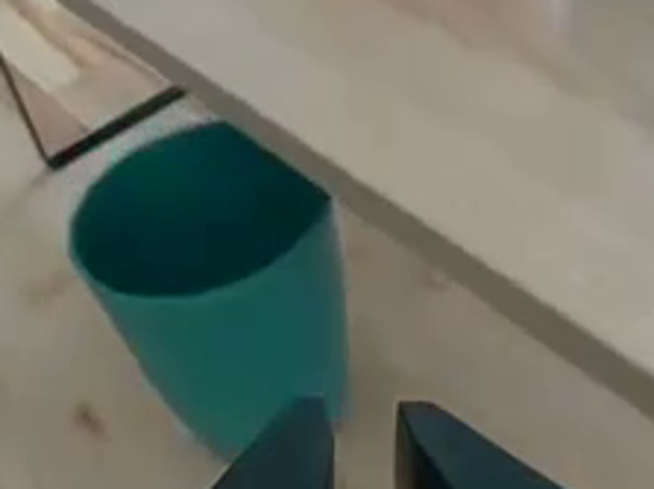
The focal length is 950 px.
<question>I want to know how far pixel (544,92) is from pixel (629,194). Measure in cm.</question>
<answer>Between pixel (544,92) and pixel (629,194), the distance is 3.8 cm.</answer>
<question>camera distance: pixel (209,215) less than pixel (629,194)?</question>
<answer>no</answer>
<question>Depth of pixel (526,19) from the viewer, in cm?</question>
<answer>Measured from the camera, pixel (526,19) is 23.5 cm away.</answer>
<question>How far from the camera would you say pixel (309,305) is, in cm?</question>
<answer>The estimated depth of pixel (309,305) from the camera is 27.7 cm.</answer>
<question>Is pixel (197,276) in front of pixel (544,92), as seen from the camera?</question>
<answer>no</answer>
